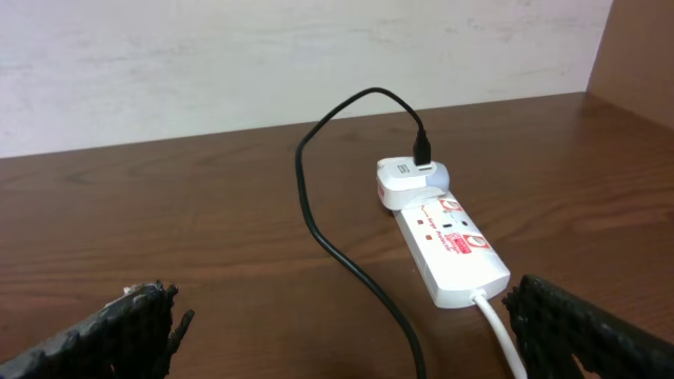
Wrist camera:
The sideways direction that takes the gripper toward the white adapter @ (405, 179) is right.
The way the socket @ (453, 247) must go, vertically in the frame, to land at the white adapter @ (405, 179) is up.
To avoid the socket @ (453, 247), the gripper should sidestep left.
